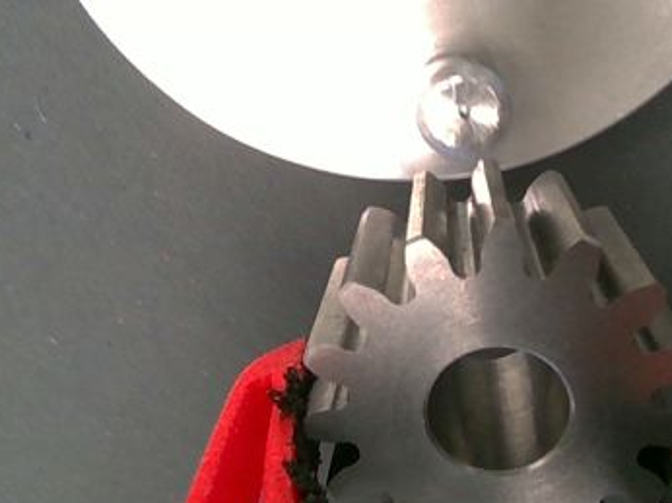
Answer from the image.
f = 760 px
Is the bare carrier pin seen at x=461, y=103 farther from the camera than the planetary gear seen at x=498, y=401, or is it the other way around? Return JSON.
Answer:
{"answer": "bare carrier pin"}
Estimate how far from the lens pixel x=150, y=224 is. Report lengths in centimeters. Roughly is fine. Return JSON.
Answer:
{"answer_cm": 15}
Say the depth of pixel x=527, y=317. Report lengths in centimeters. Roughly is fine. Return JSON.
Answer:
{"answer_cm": 8}
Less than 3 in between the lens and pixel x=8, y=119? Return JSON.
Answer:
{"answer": false}
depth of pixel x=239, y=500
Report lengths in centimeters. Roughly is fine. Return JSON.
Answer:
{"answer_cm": 8}
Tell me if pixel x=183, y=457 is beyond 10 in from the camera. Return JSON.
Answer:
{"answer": false}
